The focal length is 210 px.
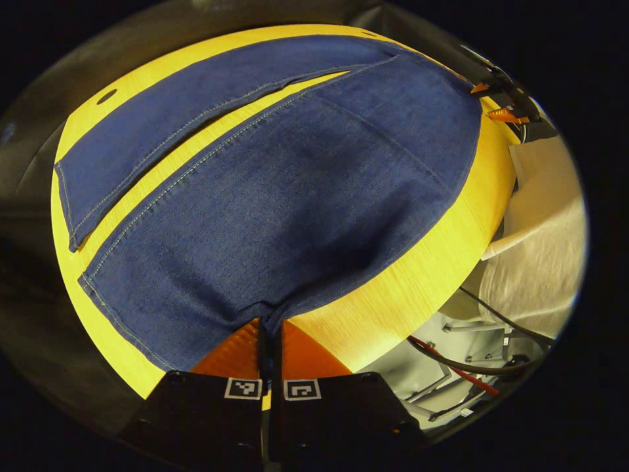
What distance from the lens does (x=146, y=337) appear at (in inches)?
4.16

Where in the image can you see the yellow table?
(412, 275)

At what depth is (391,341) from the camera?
0.134m

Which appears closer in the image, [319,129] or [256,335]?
[256,335]

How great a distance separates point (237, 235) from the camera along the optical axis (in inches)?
5.19

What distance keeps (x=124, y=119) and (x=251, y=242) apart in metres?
0.245

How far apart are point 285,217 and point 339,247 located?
0.139 feet

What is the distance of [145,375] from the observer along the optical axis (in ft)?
0.331

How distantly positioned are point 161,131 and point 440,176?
0.853 ft

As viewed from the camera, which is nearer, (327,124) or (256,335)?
(256,335)

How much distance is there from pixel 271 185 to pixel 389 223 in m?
0.089

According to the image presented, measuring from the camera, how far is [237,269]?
128 mm

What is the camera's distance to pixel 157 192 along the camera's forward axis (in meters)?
0.130

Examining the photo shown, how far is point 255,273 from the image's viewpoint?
0.130 metres

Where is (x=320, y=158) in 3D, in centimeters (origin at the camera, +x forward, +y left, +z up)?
(14.7, -0.7, 6.5)

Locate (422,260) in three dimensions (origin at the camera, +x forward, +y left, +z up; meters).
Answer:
(0.146, -0.084, -0.020)

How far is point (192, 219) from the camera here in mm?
130

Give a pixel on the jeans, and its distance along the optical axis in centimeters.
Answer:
(280, 196), 13.9 centimeters
